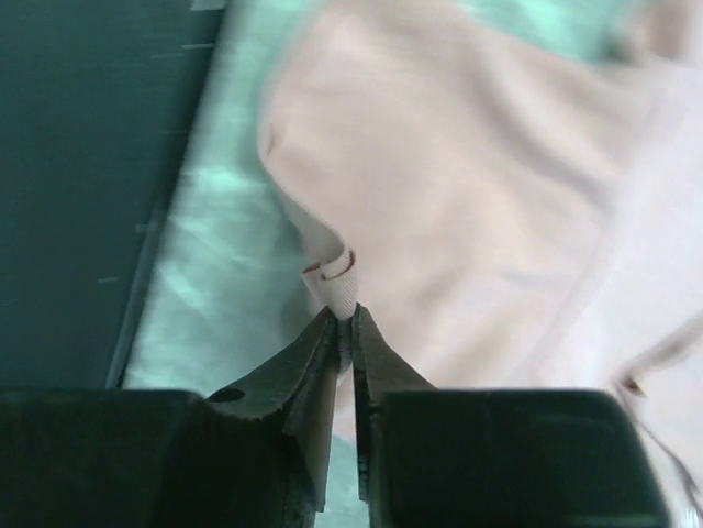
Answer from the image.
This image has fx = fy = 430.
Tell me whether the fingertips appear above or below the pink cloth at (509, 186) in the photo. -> Below.
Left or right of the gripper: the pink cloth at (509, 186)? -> Right.
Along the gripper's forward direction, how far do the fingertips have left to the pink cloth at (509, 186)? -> Approximately 0.05 metres.
